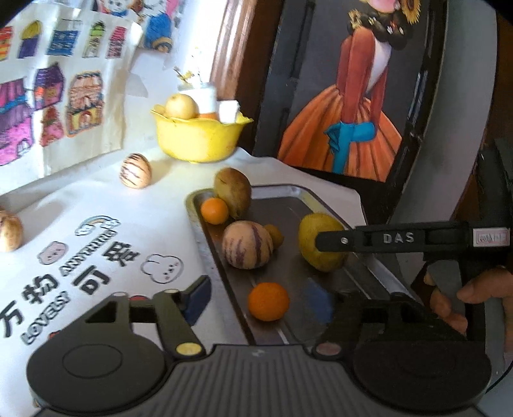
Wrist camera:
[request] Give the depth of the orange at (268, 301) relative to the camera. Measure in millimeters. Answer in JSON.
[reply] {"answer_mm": 180}
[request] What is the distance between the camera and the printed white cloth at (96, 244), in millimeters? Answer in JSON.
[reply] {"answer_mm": 217}
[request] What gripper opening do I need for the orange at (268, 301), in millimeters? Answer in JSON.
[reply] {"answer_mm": 34}
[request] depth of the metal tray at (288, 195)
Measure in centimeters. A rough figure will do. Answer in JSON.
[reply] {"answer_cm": 39}
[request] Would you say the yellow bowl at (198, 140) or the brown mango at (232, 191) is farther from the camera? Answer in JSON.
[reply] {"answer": "yellow bowl"}
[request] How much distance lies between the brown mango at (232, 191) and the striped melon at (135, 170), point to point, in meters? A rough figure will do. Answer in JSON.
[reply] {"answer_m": 0.15}
